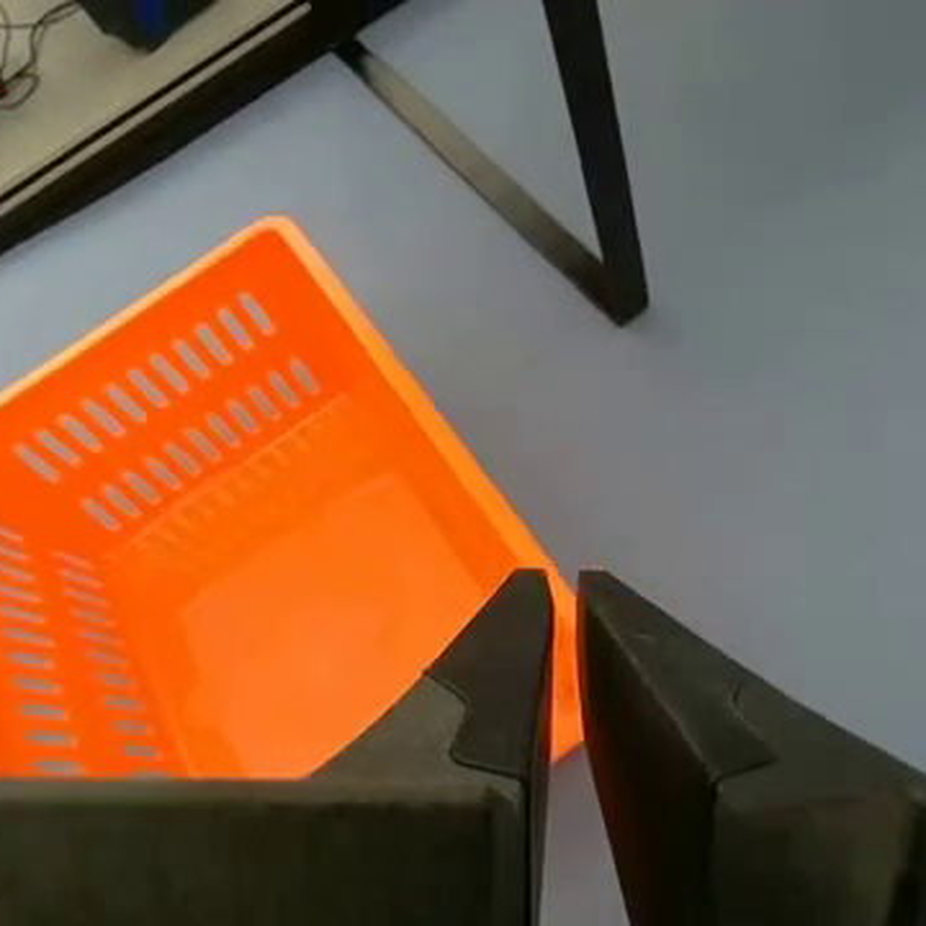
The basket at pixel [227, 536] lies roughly 15.1 centimeters from the fingertips.
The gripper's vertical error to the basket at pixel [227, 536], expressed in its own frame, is 4.3 centimeters down.
